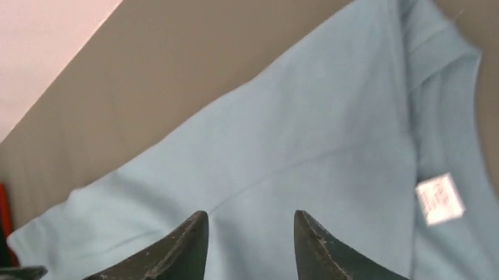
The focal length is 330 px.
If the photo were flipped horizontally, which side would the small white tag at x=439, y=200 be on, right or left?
left

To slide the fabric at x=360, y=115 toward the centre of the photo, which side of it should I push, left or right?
right

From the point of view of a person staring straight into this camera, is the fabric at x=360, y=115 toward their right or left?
left

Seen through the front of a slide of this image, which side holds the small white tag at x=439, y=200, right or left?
right

